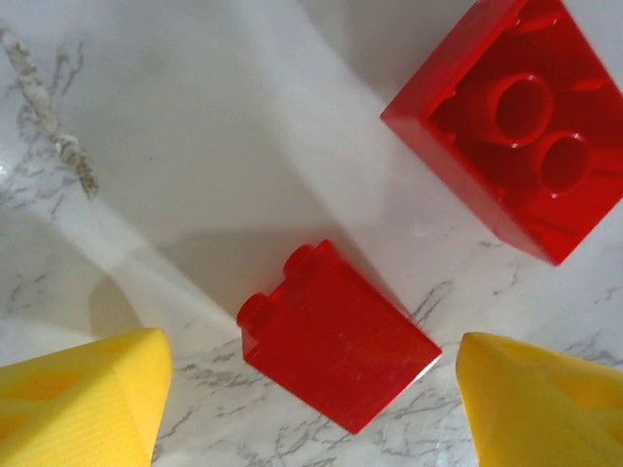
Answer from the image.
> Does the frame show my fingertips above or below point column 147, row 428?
Above
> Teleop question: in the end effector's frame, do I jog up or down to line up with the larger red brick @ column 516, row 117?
Up
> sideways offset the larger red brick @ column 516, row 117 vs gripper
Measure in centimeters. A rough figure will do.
Right by 4 centimeters
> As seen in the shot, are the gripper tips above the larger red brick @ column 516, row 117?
No
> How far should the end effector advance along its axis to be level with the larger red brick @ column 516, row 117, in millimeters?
Approx. 8 millimeters
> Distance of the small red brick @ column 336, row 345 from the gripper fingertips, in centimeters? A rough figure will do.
Approx. 1 centimeter
